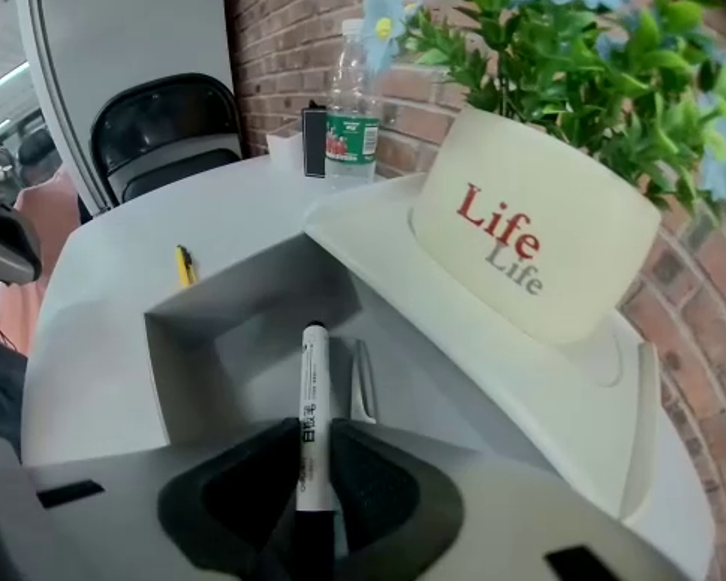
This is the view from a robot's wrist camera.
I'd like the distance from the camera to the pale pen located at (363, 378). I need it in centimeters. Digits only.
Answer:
14.1
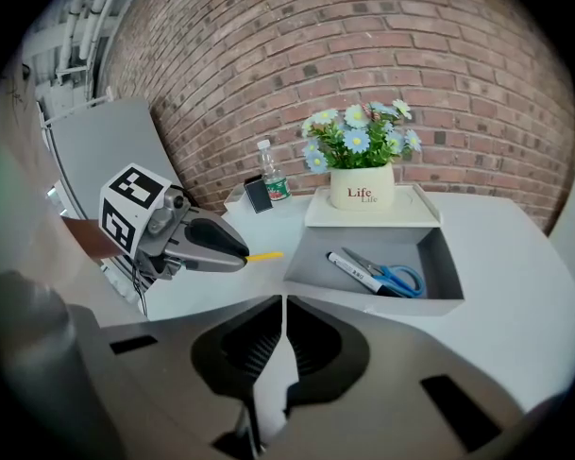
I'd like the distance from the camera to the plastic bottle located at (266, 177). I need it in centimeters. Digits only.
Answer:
37.9
